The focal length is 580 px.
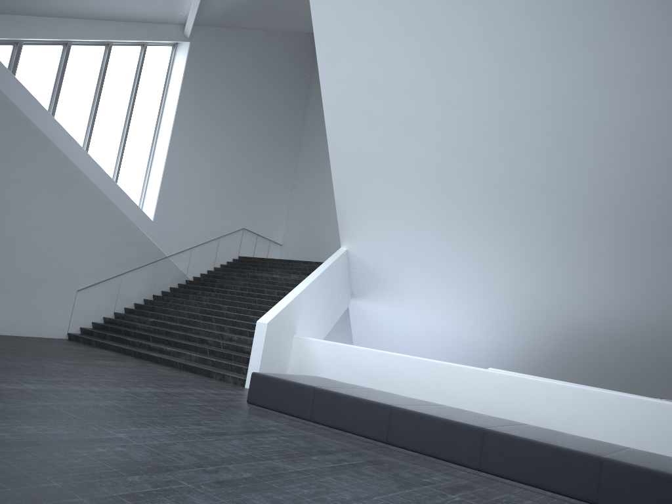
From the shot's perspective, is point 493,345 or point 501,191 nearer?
point 501,191

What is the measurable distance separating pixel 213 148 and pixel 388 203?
854cm

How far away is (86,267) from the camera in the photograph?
50.8 feet

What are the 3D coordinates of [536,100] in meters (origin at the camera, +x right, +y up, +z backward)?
(3.34, 2.52, -9.70)

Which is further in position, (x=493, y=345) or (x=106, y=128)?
(x=106, y=128)

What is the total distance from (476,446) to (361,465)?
3.97 feet

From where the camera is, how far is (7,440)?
476 cm

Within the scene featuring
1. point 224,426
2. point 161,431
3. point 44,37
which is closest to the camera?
point 161,431

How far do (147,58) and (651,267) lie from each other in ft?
48.6

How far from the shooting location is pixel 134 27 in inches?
638

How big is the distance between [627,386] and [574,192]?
4968 millimetres

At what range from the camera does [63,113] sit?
15023mm

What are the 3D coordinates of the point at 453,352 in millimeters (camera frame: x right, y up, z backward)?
(3322, -2857, -16506)

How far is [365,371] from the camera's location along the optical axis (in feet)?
37.9

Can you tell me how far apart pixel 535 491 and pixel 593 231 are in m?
6.26

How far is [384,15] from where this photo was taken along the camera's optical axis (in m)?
10.7

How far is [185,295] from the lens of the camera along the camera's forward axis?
17.7 m

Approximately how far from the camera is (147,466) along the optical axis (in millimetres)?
4670

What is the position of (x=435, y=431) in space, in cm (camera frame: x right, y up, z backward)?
(109, -197, -638)

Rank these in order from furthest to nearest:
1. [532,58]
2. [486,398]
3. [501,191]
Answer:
[501,191] → [486,398] → [532,58]

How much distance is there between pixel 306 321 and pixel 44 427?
8.48 metres

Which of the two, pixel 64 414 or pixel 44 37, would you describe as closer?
pixel 64 414

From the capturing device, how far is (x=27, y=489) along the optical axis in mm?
3723
